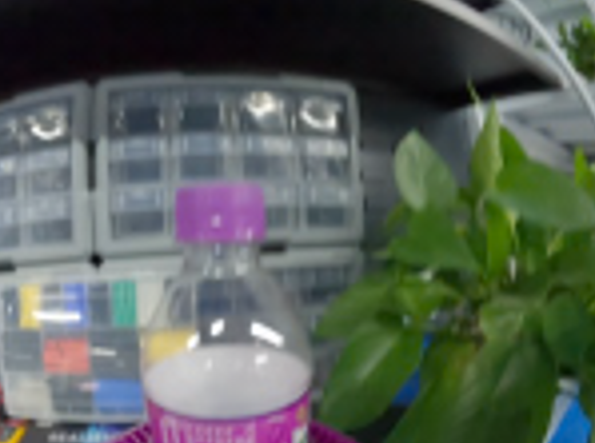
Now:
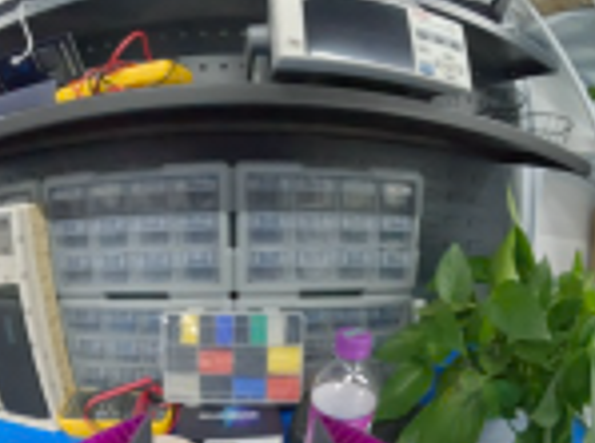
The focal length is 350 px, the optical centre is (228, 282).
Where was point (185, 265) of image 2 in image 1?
[33, 220]
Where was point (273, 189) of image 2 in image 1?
[143, 107]
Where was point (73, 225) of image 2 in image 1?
out of view
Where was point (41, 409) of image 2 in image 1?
out of view
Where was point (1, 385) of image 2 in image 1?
out of view
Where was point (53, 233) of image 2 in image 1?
out of view
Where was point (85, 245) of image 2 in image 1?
out of view
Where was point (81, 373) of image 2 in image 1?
out of view
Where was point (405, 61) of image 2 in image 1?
out of view
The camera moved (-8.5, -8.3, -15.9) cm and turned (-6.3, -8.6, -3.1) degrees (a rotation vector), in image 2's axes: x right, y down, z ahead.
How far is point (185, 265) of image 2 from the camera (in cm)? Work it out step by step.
In image 1: (33, 220)
Lens distortion: too large to triangulate
Depth by eye ~ 48.3 cm
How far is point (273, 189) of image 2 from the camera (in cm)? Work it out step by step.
In image 1: (143, 107)
Lens distortion: too large to triangulate
Depth by eye ~ 44.9 cm
